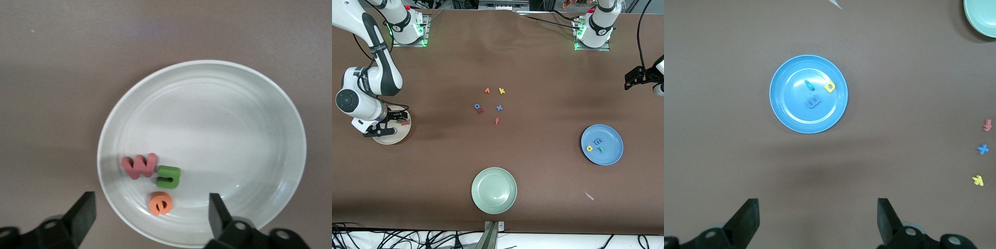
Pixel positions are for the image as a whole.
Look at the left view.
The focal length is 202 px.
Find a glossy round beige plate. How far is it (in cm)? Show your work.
Position in the image: (233, 103)
Endpoints: (101, 184), (301, 119)
Apparent span = √((301 − 101)² + (184 − 119)²) = 210 px
Physical span ≈ 19.4 cm
Depth = focal length × physical span ÷ apparent span = 202 × 19.4 ÷ 210 = 18.7 cm
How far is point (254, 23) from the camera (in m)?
0.178
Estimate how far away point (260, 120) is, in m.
0.198
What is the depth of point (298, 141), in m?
0.188
